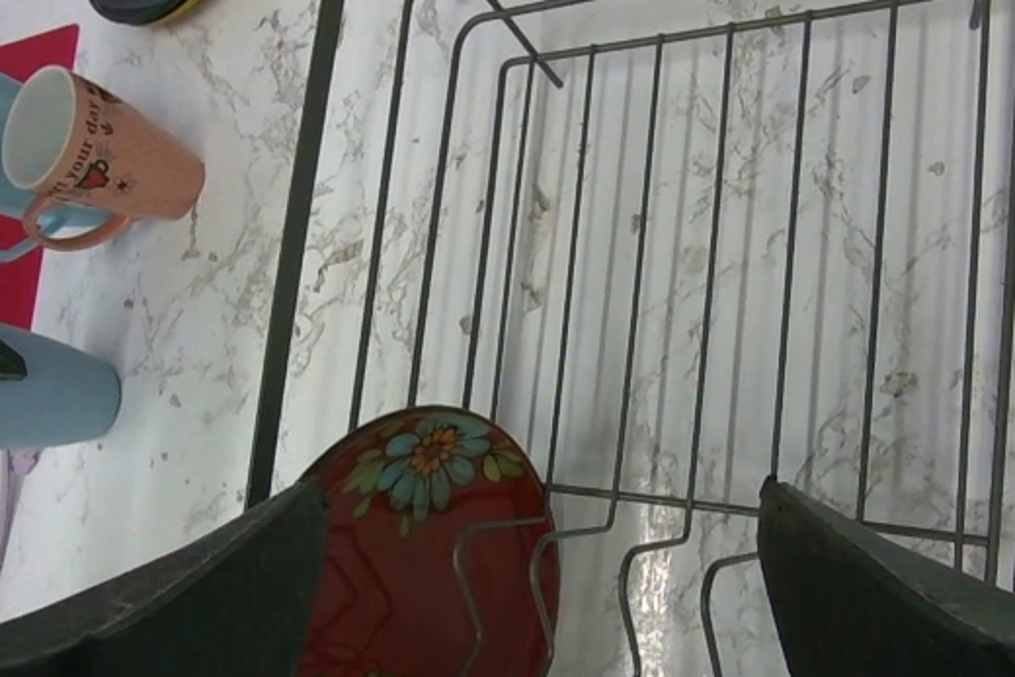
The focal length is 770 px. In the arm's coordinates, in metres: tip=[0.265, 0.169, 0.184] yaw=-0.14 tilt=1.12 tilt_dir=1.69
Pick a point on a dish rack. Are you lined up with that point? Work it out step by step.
Dish rack: at (707, 238)
Where the gripper would land, going straight down: (745, 520)
Offset right in the image ≈ -0.008 m
Offset up in the image ≈ 0.116 m
Image right, in the arm's axes = (cos(yaw), sin(yaw)) = (cos(-0.14), sin(-0.14)) = (0.990, -0.140)
Image up, in the arm's axes = (-sin(yaw), cos(yaw)) = (0.140, 0.990)
Move = offset right × image right + offset up × image up = -0.008 × (0.990, -0.140) + 0.116 × (0.140, 0.990) = (0.008, 0.116) m
New position = tip + move = (0.265, 0.169) + (0.008, 0.116) = (0.273, 0.285) m
Distance to move = √(0.008² + 0.116²) = 0.116 m
Lined up (within 0.02 m)? 0.116 ≥ 0.02, so no
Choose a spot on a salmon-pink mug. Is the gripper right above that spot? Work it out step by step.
Salmon-pink mug: at (100, 160)
Where the gripper would land, going straight down: (745, 520)
Offset right in the image ≈ -0.314 m
Offset up in the image ≈ 0.195 m
Image right, in the arm's axes = (cos(yaw), sin(yaw)) = (cos(-0.14), sin(-0.14)) = (0.990, -0.140)
Image up, in the arm's axes = (-sin(yaw), cos(yaw)) = (0.140, 0.990)
Move = offset right × image right + offset up × image up = -0.314 × (0.990, -0.140) + 0.195 × (0.140, 0.990) = (-0.284, 0.237) m
New position = tip + move = (0.265, 0.169) + (-0.284, 0.237) = (-0.019, 0.406) m
Distance to move = √((-0.284)² + 0.237²) = 0.370 m
Lined up (within 0.02 m)? 0.370 ≥ 0.02, so no
